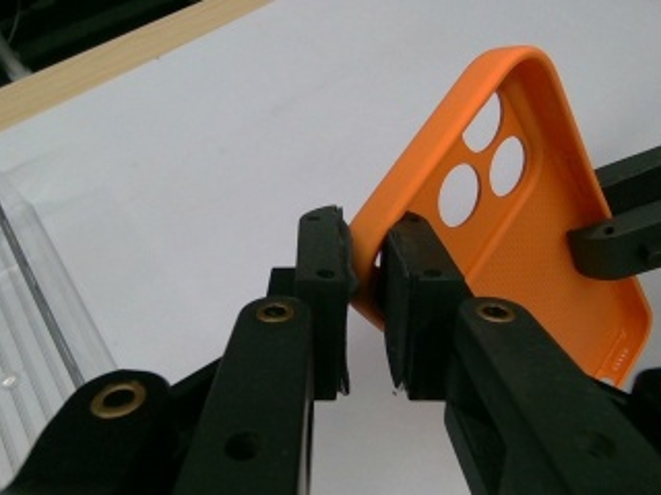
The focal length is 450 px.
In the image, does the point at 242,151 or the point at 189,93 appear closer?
the point at 242,151

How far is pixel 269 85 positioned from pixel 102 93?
139 millimetres

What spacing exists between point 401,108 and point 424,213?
0.25 meters

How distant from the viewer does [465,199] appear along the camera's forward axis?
11.47 inches

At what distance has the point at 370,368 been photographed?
0.23 metres

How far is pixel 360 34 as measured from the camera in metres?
0.41

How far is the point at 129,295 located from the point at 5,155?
0.569 ft

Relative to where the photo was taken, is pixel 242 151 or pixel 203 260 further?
pixel 242 151

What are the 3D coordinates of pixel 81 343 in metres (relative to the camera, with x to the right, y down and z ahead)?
(-0.133, 0.051, 0.238)

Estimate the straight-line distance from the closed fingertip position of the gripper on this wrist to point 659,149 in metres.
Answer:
0.11

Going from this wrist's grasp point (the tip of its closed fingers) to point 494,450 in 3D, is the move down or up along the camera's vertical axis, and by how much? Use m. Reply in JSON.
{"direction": "down", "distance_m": 0.024}

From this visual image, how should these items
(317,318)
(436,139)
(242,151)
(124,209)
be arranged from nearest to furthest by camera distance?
(317,318), (436,139), (124,209), (242,151)

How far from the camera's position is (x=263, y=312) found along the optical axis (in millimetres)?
73

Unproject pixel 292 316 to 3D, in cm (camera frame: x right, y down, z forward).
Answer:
(-0.6, 1.1, 7.2)

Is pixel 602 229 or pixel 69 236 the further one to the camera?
pixel 69 236

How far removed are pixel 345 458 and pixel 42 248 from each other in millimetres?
221

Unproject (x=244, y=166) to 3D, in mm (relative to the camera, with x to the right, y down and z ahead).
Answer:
(-60, -58, 314)

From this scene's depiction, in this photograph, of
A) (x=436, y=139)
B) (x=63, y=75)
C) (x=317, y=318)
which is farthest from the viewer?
(x=63, y=75)

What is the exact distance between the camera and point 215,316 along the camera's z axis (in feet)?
0.81

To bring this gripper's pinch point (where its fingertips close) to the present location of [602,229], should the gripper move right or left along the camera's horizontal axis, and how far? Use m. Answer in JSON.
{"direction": "right", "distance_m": 0.074}

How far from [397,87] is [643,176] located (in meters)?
0.25

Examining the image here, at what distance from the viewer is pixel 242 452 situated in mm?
52

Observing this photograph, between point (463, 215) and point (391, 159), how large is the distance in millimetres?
66

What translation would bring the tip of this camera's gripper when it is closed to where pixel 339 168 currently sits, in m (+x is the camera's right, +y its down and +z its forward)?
(-0.004, -0.062, 0.198)

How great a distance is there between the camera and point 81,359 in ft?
0.76

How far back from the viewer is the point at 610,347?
182 mm

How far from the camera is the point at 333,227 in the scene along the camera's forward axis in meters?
0.10
